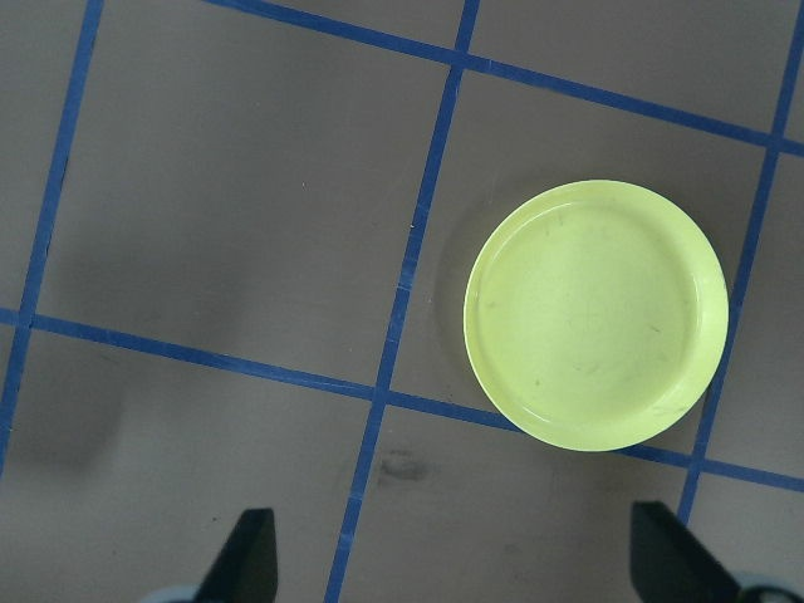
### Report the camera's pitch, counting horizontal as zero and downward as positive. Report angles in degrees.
85

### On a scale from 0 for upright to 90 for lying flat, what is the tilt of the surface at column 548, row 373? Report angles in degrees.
89

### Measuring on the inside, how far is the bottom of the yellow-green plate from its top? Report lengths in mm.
12

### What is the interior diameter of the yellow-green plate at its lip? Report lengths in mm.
174

